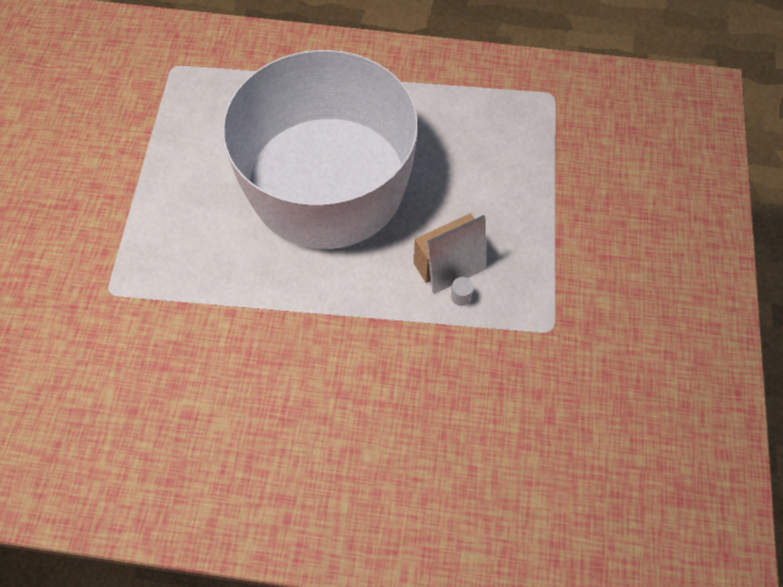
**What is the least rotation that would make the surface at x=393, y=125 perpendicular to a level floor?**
9°

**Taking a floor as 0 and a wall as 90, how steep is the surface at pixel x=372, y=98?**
83°

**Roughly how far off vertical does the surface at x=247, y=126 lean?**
7°

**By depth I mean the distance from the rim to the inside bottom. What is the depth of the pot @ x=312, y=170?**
0.115 m

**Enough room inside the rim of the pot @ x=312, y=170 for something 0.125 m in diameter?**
yes

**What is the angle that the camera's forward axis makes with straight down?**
27°

